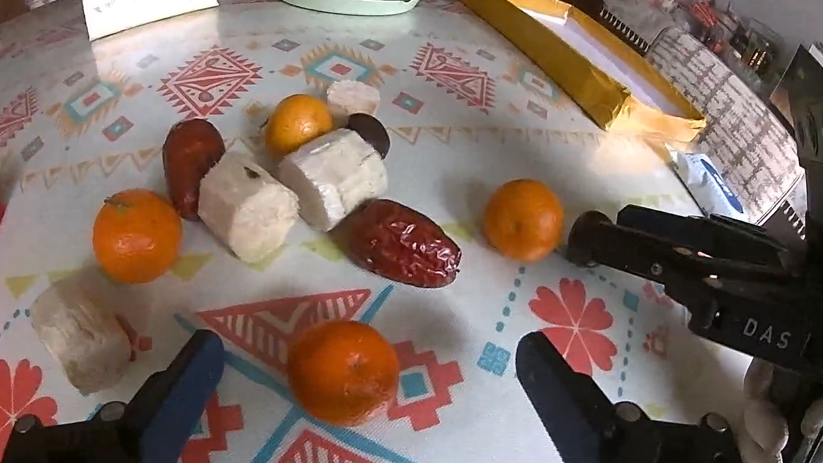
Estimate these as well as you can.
Question: Please estimate the real-world length of the large dark red date @ (391, 239), taking its longest visible dimension. (in inches) Format: JSON
Answer: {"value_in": 1.8}

Question: Looking at the large dark red date @ (391, 239), how wide is it, in inches? Format: JSON
Answer: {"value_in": 1.1}

Question: From where this photo was taken, how far away is the mandarin @ (342, 366), in inches? Format: JSON
Answer: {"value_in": 3.7}

Question: Quick one: depth of the large dark red date @ (391, 239), in inches? Format: JSON
Answer: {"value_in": 5.0}

Question: What is the Euclidean distance between the mandarin @ (342, 366) and the large dark red date @ (391, 239), in inches? Format: JSON
Answer: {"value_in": 2.0}

